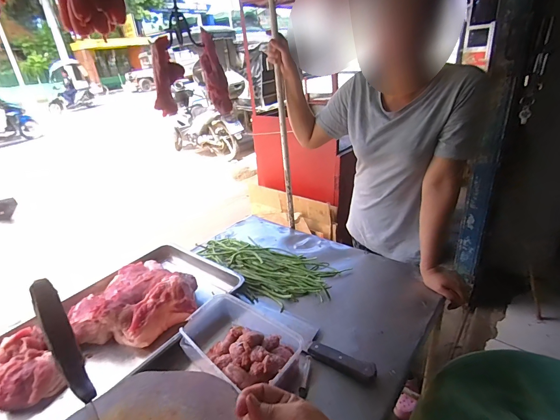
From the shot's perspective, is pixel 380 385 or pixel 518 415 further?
pixel 518 415

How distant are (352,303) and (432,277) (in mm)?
219

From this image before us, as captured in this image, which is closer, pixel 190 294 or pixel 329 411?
pixel 329 411

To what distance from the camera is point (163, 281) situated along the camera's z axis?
77.0 centimetres

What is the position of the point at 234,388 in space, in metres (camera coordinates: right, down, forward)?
(-0.077, 0.303, 0.529)

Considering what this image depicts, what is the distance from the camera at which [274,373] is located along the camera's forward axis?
55.2 centimetres

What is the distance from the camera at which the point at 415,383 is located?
1.08m

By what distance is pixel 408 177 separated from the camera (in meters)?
0.84

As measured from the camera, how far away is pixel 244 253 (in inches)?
37.07

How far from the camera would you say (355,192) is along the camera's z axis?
1.10 metres

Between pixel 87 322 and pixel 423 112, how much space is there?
925 mm

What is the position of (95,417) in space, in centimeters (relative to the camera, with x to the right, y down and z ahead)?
(-29.3, 33.0, 49.3)

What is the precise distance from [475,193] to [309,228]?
85.4 cm

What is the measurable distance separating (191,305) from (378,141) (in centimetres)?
65.0

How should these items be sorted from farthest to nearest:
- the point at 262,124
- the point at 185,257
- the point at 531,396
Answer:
the point at 262,124 → the point at 185,257 → the point at 531,396

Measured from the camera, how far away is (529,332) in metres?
1.52

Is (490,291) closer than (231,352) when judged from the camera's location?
No

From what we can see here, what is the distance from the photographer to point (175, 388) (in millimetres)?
526

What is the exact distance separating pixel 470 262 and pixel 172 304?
4.639 feet

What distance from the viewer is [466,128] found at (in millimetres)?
736

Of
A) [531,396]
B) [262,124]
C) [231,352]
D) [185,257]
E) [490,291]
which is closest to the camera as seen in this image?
[231,352]

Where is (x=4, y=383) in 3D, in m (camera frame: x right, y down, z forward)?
(-0.536, 0.337, 0.604)

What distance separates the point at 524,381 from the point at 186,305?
2.588 ft
